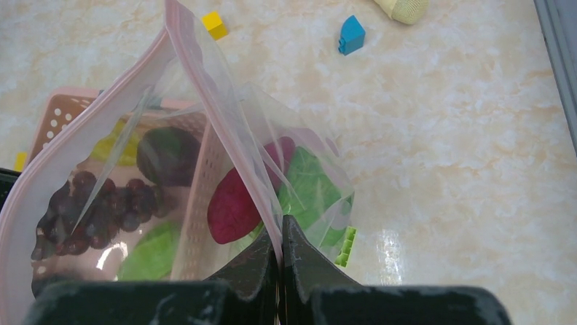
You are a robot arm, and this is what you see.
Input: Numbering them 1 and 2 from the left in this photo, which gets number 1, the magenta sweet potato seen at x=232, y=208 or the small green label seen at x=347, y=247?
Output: The magenta sweet potato
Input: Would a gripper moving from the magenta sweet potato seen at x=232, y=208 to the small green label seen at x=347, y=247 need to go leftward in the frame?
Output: No
